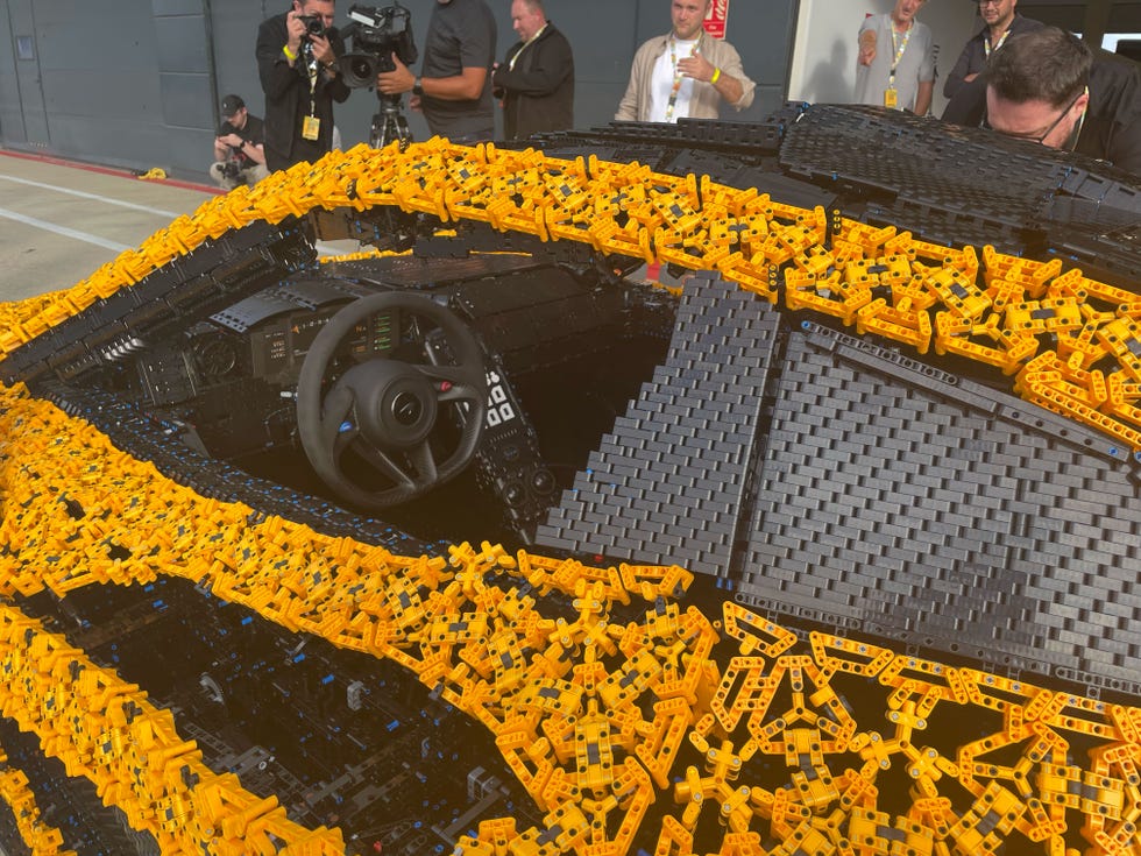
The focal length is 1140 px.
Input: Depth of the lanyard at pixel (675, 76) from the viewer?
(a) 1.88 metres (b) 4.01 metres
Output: b
